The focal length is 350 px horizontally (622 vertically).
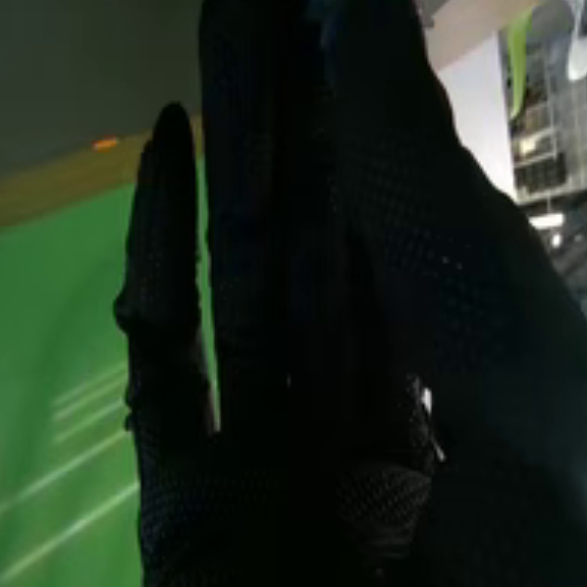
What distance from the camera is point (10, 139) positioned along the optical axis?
0.683 feet

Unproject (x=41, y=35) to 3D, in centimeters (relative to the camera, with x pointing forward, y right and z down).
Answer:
(14.4, -10.8, -6.2)

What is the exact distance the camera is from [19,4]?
127mm

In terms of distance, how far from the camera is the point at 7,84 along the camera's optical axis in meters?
0.16

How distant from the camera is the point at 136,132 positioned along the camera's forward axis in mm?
276

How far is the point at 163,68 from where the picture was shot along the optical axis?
0.21 m

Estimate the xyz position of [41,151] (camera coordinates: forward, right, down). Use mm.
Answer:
(236, -176, -56)

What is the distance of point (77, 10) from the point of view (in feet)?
0.46

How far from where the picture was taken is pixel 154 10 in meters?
0.16

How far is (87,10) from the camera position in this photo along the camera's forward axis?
0.14 m

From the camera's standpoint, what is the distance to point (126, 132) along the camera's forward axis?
10.54 inches
